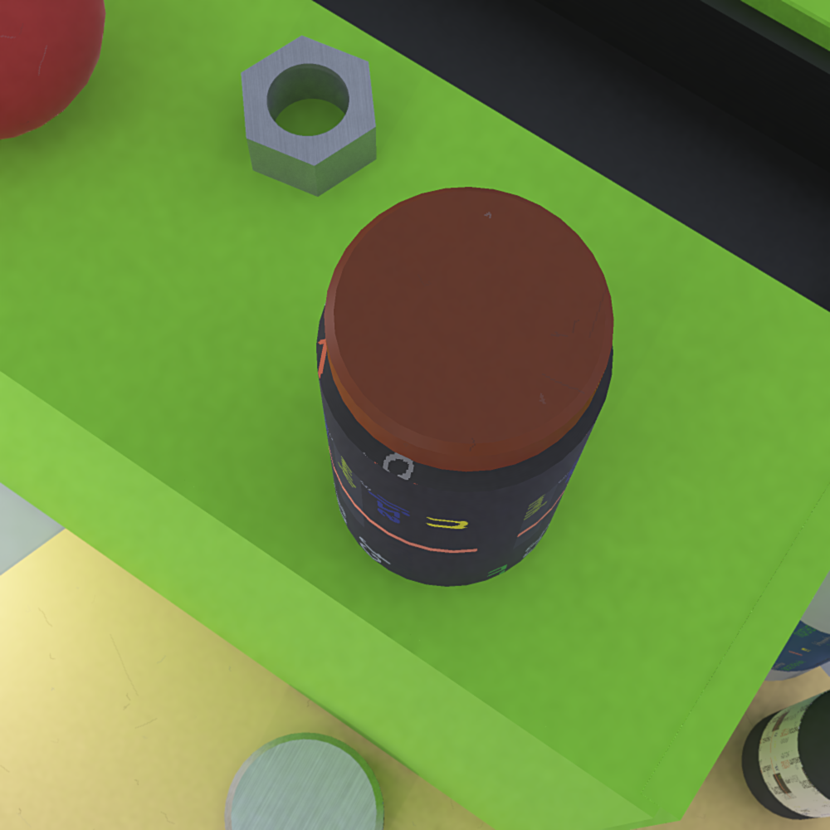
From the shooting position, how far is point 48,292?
0.423 metres

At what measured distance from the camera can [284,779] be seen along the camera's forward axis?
753 mm

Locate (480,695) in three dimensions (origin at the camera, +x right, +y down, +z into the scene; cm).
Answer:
(1.8, 7.7, 38.8)

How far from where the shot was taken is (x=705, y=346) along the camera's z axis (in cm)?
42.1

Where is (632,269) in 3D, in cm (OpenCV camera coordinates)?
(6.6, -4.4, 42.8)

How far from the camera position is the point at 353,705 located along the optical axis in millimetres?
656

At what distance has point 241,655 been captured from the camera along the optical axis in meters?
0.808

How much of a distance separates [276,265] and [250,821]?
16.31 inches

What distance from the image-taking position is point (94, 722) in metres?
0.795

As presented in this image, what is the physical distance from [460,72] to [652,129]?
0.076m

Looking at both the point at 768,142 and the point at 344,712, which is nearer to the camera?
the point at 768,142

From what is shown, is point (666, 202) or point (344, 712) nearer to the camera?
point (666, 202)

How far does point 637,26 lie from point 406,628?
10.07 inches

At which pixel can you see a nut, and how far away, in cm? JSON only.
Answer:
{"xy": [298, 82], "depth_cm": 43.4}

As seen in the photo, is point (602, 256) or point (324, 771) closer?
point (602, 256)

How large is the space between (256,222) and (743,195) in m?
0.195

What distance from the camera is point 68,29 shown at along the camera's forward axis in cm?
39.5

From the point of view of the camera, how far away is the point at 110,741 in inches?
31.17
